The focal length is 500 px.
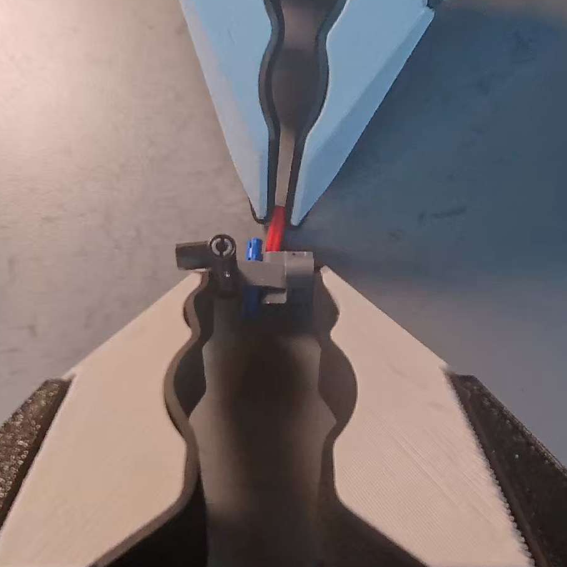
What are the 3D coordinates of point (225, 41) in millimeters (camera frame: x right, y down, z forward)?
(-15, -59, 130)

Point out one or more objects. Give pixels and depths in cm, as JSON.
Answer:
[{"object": "small grey block", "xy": [279, 270], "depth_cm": 14.6}, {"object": "black connector", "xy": [215, 250], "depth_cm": 13.3}]

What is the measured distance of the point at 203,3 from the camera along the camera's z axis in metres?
0.128

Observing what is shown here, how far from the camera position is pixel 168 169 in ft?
0.551

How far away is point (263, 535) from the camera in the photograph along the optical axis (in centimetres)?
13.1

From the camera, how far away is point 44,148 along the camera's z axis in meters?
0.170

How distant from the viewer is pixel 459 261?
159mm

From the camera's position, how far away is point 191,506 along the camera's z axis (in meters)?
0.070

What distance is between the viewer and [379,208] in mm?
165

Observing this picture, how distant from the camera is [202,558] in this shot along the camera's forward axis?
0.128 m

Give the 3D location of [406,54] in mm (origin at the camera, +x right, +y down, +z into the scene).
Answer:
(31, -57, 133)
